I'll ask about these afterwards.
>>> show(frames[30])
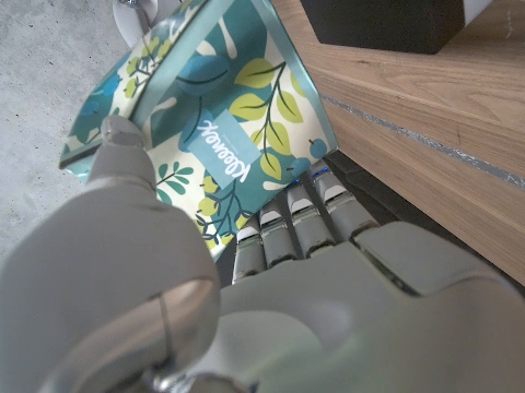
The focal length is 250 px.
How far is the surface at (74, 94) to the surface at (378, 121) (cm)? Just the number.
92.3
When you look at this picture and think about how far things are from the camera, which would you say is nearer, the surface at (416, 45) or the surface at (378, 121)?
surface at (416, 45)
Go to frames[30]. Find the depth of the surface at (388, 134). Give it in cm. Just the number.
46.6
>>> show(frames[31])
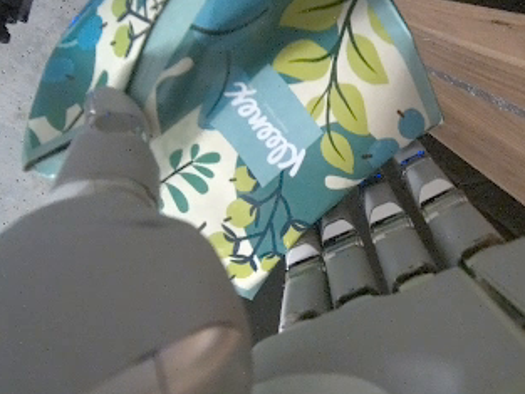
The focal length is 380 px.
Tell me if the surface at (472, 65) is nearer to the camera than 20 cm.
no
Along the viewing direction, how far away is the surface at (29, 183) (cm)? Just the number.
103.8
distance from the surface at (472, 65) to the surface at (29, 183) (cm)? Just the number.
100.3
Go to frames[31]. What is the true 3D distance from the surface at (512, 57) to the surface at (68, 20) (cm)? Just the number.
85.5
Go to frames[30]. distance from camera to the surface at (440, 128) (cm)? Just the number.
32.1
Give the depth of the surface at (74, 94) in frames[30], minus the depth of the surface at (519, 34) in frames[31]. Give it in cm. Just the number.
52.2
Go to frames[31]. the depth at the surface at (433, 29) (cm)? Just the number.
48.8
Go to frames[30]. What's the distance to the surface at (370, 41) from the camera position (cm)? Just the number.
19.8
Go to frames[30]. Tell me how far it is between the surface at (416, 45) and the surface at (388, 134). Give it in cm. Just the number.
34.0
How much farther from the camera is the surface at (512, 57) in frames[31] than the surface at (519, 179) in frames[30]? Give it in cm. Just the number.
9.2
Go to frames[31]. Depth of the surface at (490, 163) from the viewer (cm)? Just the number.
61.0
